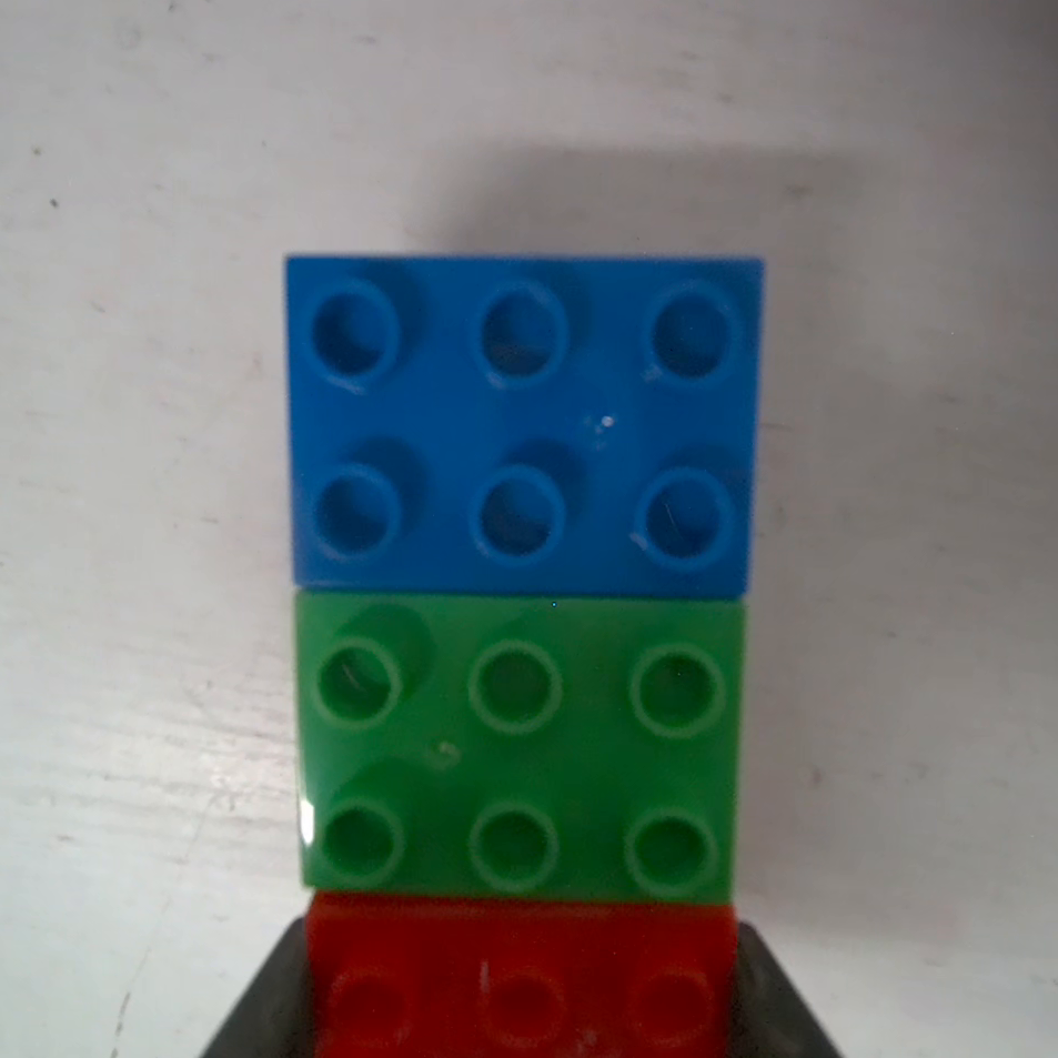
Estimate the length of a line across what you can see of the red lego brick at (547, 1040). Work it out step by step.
Physical size ≈ 4.5 cm
Opposite edges: (317, 1033), (724, 1047)
Apparent size = √((724 - 317)² + (1047 - 1033)²) = 407 px
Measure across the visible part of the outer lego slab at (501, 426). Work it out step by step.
Physical size ≈ 4.6 cm
Opposite edges: (291, 425), (754, 429)
Apparent size = √((754 - 291)² + (429 - 425)²) = 463 px
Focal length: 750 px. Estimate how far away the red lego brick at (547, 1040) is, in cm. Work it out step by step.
Depth = focal length × physical size / apparent size = 750 × 4.5 / 407 = 8.3 cm
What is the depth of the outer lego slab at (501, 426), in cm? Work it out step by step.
Depth = focal length × physical size / apparent size = 750 × 4.6 / 463 = 7.5 cm
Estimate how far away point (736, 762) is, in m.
0.078
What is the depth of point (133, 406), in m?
0.110
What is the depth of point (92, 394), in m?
0.110
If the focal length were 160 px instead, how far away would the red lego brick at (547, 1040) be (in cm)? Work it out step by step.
Depth = focal length × physical size / apparent size = 160 × 4.5 / 407 = 1.8 cm
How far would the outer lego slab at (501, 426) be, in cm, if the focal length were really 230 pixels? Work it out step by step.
Depth = focal length × physical size / apparent size = 230 × 4.6 / 463 = 2.3 cm
